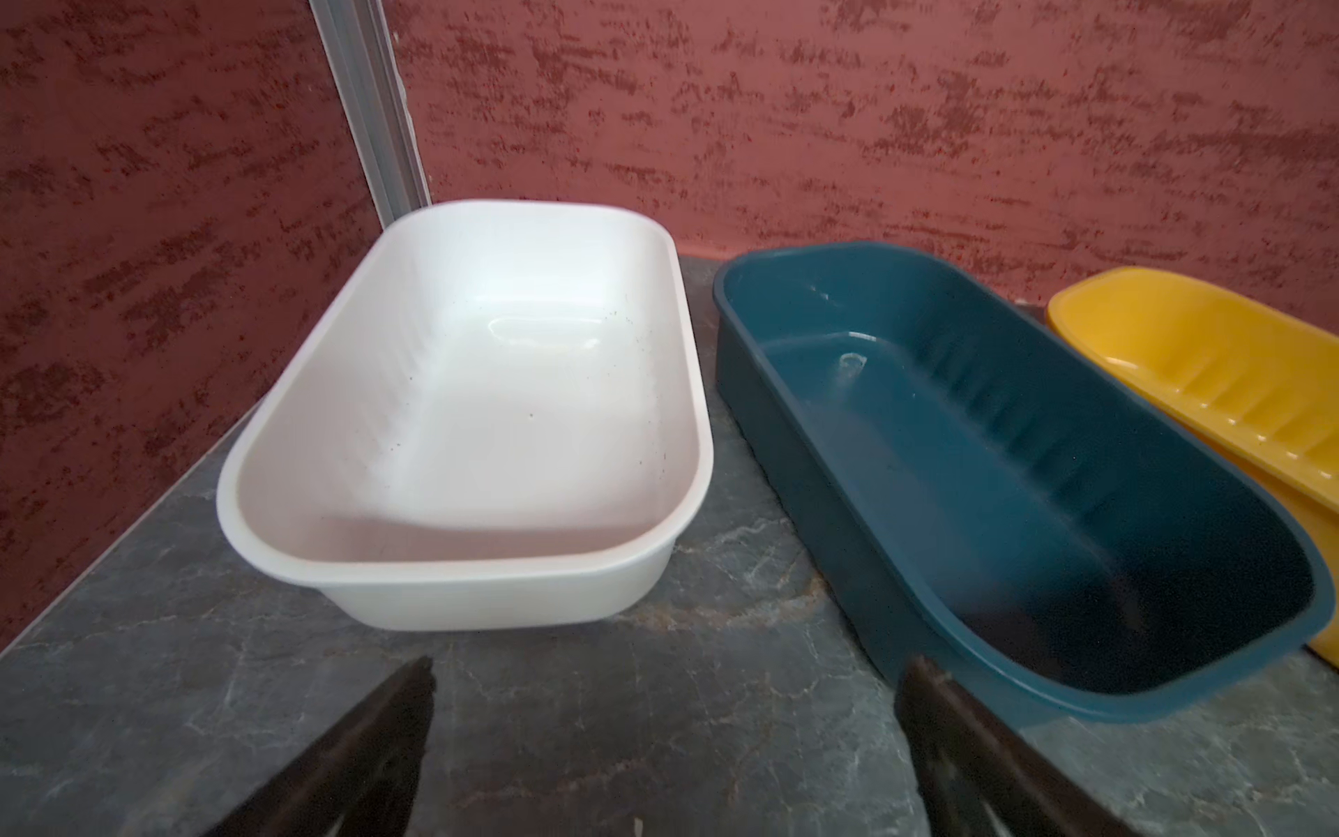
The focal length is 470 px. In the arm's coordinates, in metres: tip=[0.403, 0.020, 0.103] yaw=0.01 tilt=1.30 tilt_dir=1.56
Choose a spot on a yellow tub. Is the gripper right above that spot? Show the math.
Yellow tub: at (1196, 349)
Spot straight below the gripper: (640, 798)
Error right in the picture ≈ 0.358 m
Error up in the picture ≈ 0.218 m
Picture right, in the arm's axes = (cos(yaw), sin(yaw)) = (cos(0.01), sin(0.01)) = (1.000, 0.010)
Picture up, in the arm's axes = (-sin(yaw), cos(yaw)) = (-0.010, 1.000)
Move = error right * picture right + error up * picture up = 0.358 * (1.000, 0.010) + 0.218 * (-0.010, 1.000) = (0.356, 0.222) m
Target = tip + move = (0.403, 0.020) + (0.356, 0.222) = (0.759, 0.242) m
Length of the move = sqrt(0.356^2 + 0.222^2) = 0.420 m
Lined up (within 0.02 m)? 0.420 >= 0.02, so no
